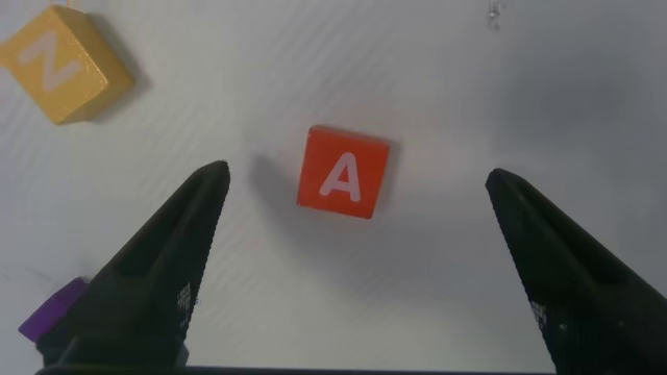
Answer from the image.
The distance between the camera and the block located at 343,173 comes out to 13 centimeters.
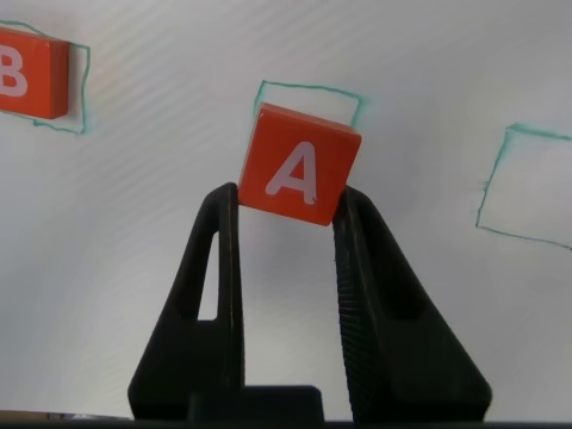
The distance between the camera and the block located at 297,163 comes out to 11 centimeters.
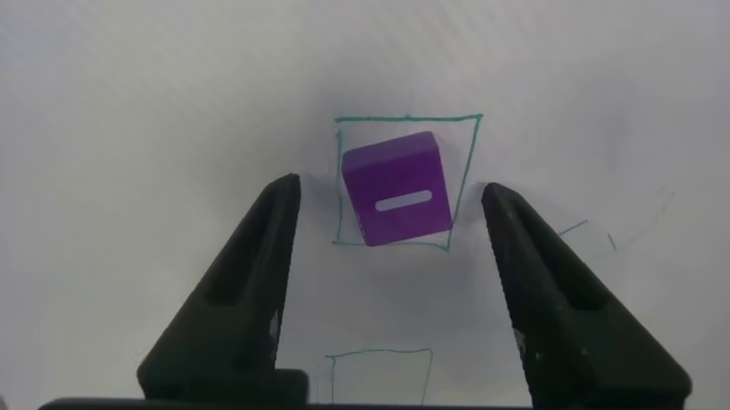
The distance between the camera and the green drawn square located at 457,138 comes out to 12 centimeters.
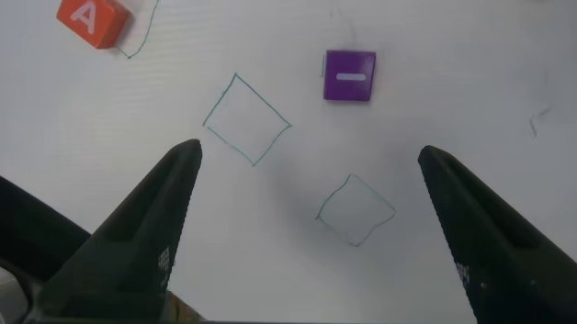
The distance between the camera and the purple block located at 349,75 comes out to 18 centimeters.
